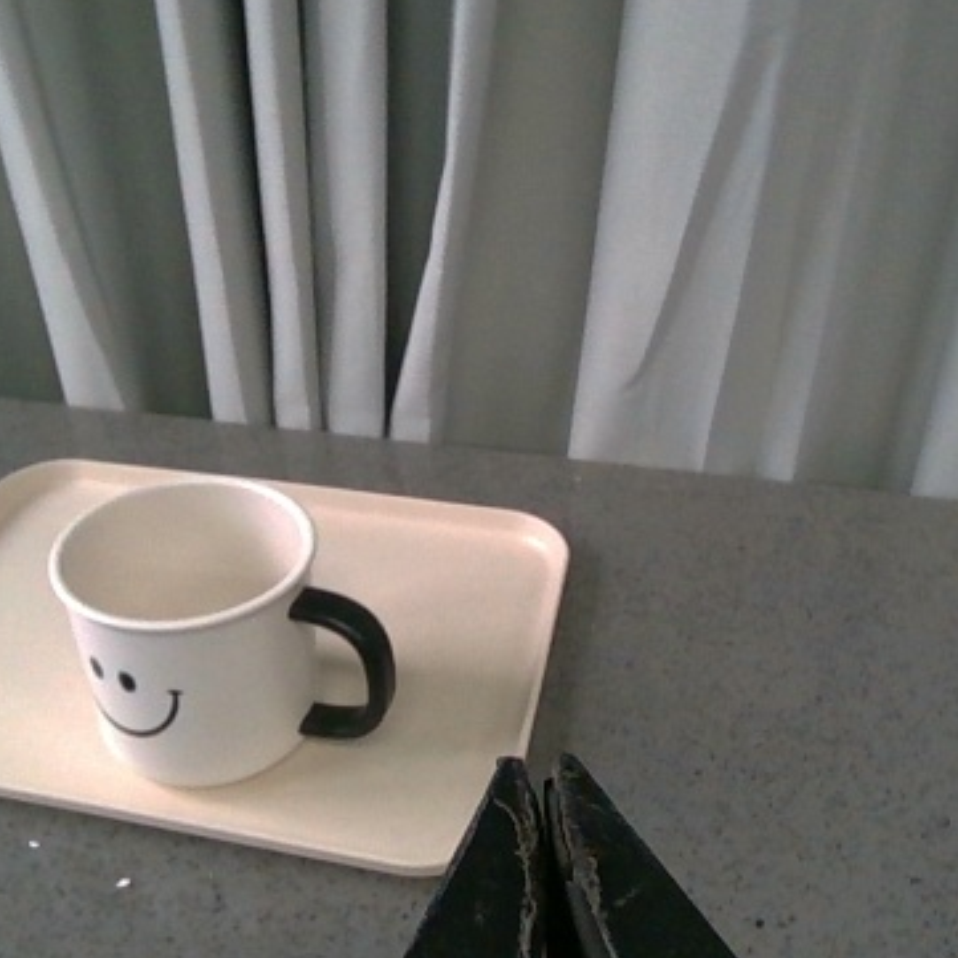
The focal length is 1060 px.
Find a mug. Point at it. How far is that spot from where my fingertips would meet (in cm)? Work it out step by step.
Where the fingertips would meet: pixel (537, 788), depth ≈ 10.0 cm
Mug: pixel (179, 579), depth ≈ 43.4 cm
Forward = object depth - fingertip depth = 43.4 - 10.0 = 33.4 cm
Right of the fingertips ≈ -12.1 cm
Down from the fingertips ≈ -1.1 cm
Distance = √(forward² + right² + down²) = √(33.4² + (-12.1)² + (-1.1)²) = 35.5 cm
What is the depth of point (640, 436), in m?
0.590
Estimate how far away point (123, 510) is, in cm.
41.2
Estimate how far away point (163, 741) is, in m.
0.383
